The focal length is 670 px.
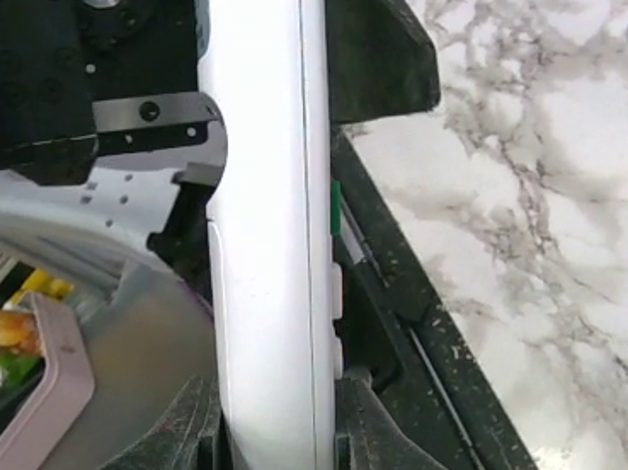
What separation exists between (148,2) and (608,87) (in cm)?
33.3

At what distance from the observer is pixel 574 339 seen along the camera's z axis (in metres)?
0.37

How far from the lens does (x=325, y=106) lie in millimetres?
107

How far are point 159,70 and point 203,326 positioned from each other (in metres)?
0.43

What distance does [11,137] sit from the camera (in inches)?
7.09

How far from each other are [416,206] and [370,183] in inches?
2.51

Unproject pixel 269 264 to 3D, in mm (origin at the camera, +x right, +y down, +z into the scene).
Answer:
(-7, 5, 106)

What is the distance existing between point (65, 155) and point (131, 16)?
0.155ft

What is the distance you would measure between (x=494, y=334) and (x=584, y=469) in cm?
9.9

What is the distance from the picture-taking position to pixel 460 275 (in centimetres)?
44.4

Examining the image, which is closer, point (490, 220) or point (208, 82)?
point (208, 82)

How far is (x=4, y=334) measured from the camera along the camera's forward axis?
0.71 metres

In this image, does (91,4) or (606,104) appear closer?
(91,4)

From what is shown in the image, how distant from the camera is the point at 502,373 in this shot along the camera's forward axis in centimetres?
38.6

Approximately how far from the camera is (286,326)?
0.11 metres

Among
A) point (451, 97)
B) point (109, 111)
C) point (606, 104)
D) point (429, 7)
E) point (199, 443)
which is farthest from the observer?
point (429, 7)

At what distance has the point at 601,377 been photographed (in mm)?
346

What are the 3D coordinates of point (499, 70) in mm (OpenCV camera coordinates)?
(139, -122, 515)

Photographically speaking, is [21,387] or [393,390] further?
[21,387]

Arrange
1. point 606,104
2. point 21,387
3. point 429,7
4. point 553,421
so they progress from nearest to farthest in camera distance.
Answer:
point 553,421 < point 606,104 < point 429,7 < point 21,387

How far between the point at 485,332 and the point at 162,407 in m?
0.33

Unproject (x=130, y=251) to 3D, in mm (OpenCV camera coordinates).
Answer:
(-124, 11, 451)

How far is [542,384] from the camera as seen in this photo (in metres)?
0.37
